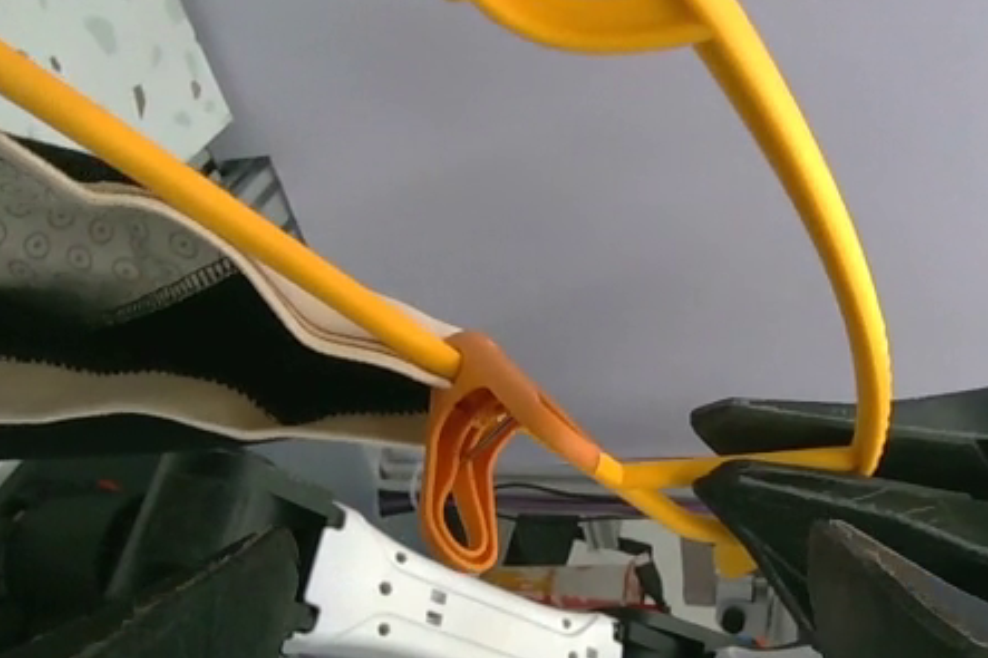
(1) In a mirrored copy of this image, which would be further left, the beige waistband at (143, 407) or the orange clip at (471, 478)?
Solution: The orange clip.
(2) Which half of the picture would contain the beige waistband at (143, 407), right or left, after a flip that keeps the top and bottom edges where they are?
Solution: Right.
